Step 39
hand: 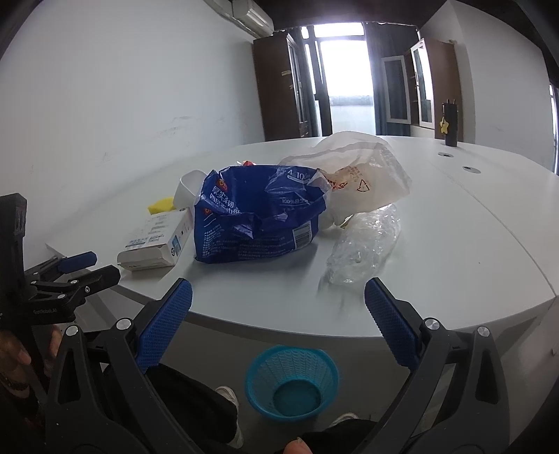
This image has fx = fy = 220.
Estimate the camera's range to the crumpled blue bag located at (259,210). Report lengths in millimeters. 226
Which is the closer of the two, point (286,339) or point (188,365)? point (286,339)
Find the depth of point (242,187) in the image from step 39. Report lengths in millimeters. 234
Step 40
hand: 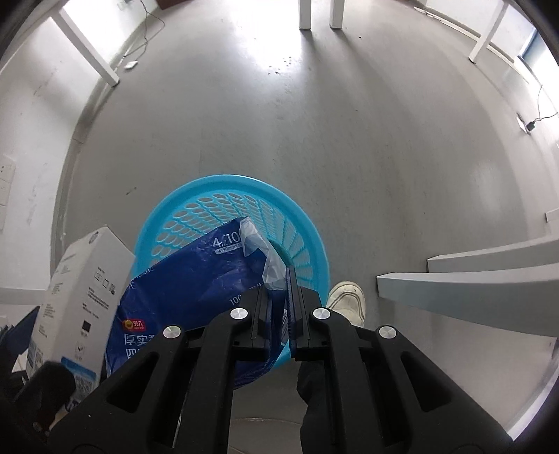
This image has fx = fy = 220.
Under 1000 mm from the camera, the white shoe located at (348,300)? yes
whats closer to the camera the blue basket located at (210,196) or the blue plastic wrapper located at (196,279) blue plastic wrapper
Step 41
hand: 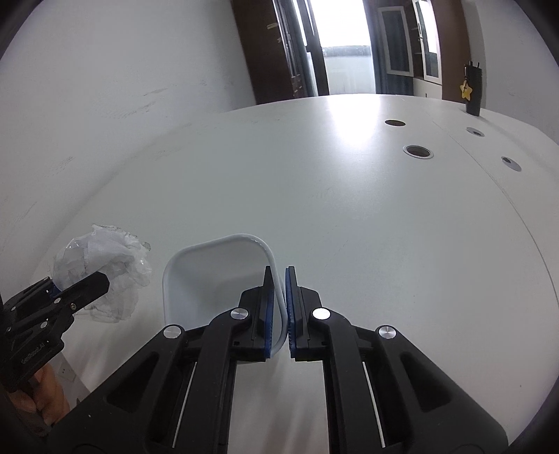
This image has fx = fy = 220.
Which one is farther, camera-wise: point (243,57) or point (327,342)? point (243,57)
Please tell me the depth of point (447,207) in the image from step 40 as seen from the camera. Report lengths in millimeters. 481
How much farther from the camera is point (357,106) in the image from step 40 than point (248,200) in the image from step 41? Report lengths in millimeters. 247
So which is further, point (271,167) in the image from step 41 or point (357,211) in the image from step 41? point (271,167) in the image from step 41
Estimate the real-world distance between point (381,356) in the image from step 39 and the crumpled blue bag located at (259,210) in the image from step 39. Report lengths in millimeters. 885
